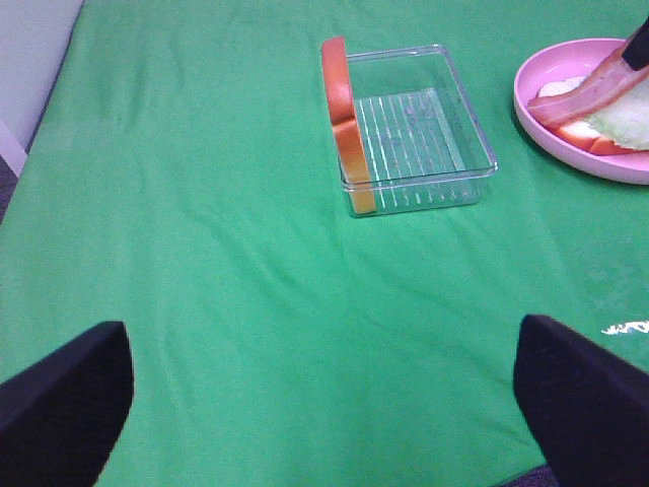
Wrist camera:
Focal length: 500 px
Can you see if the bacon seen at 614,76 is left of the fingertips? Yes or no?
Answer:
No.
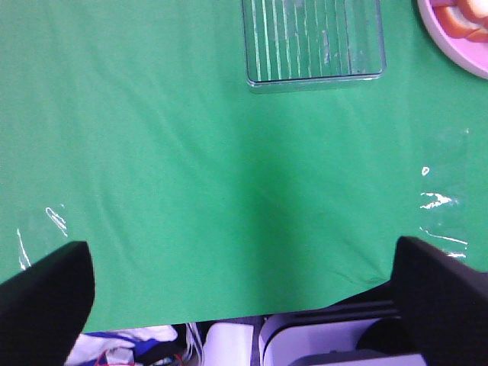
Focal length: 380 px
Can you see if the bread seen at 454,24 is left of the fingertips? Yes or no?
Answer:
No.
